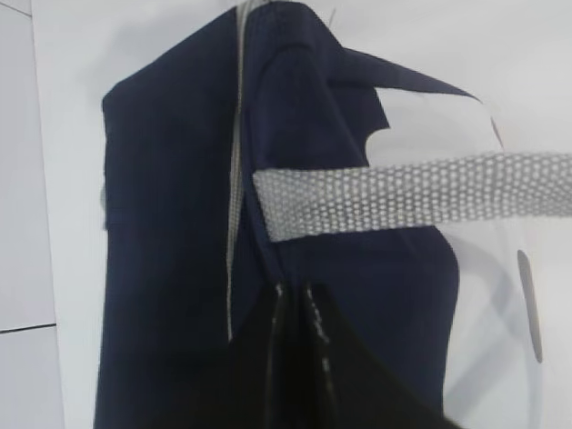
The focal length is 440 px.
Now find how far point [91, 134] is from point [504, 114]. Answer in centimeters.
Best guess: 33.7 centimeters.
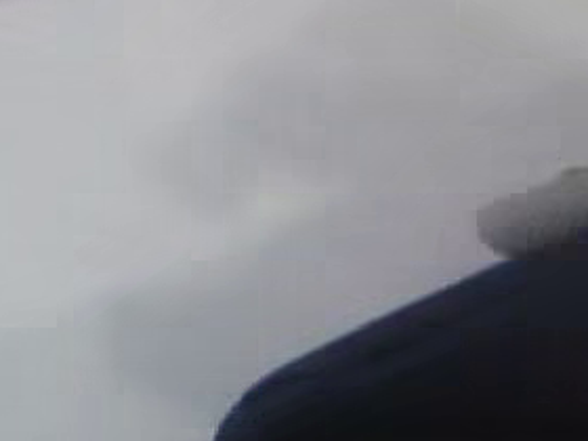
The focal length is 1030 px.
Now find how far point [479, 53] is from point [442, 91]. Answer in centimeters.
Best guess: 3.2 centimeters.
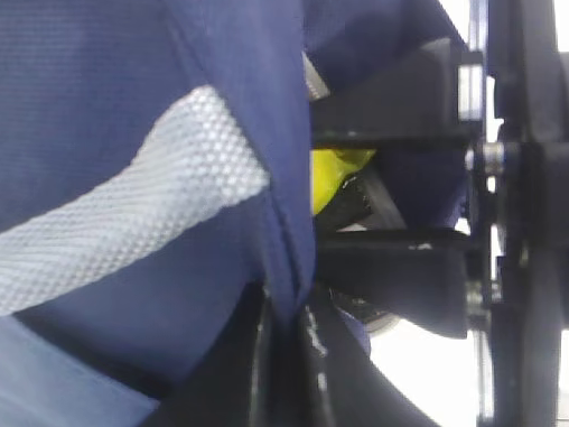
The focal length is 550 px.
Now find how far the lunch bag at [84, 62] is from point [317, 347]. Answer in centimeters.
Best guess: 7.2 centimeters.
